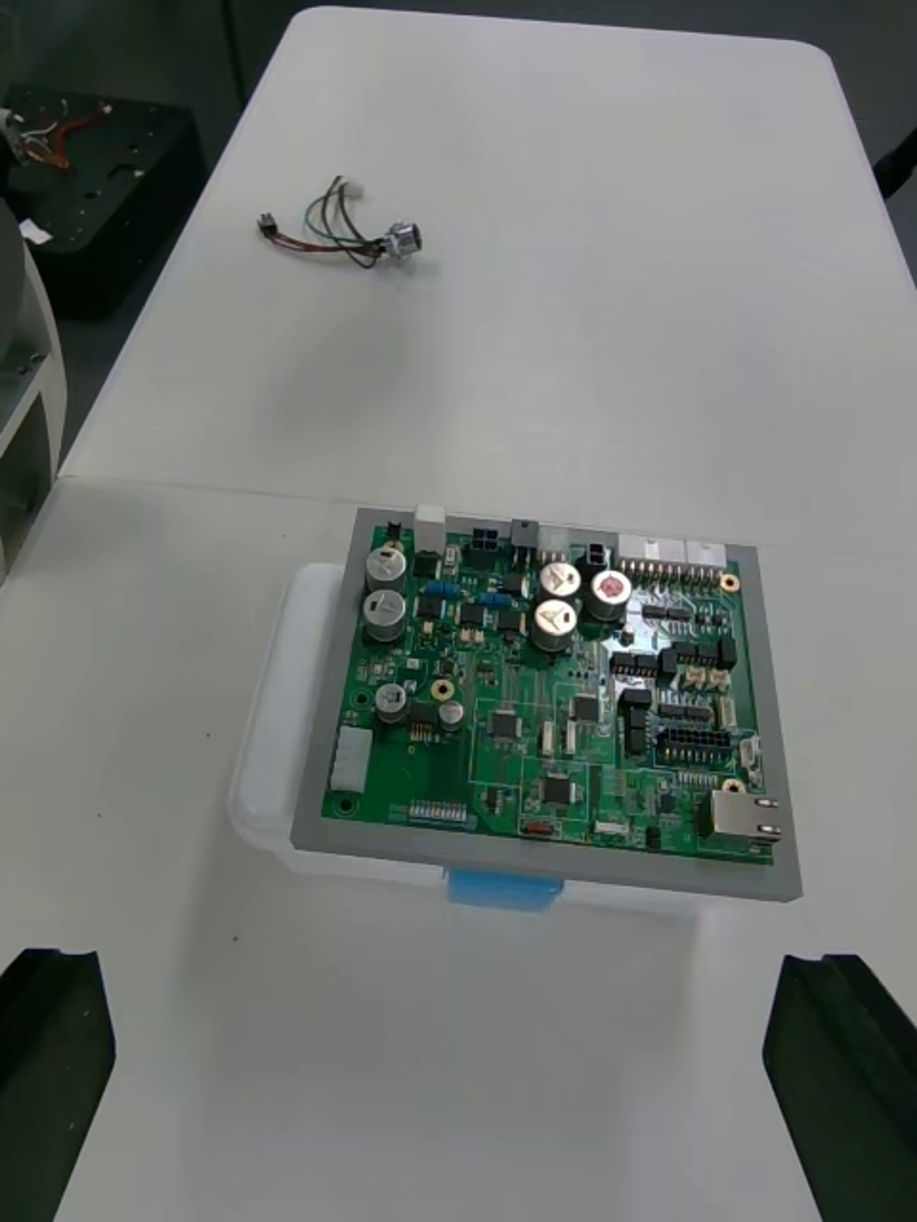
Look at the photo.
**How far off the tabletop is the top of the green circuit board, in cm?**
15.4

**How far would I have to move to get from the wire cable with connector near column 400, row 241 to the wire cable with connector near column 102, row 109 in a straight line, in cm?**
175.8

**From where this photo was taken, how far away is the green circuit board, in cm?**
30.8

